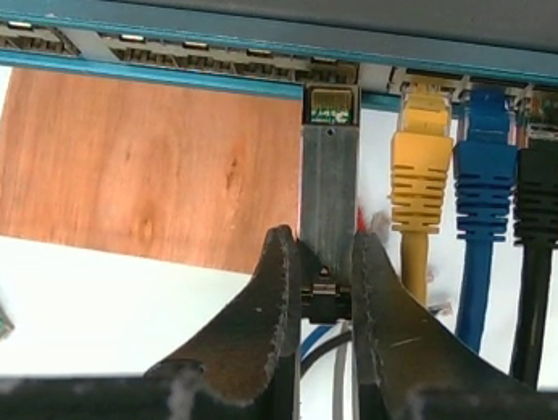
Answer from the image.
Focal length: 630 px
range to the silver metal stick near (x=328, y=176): 13.7 centimetres
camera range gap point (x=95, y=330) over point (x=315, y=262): 27.6 centimetres
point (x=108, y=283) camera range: 41.6 centimetres
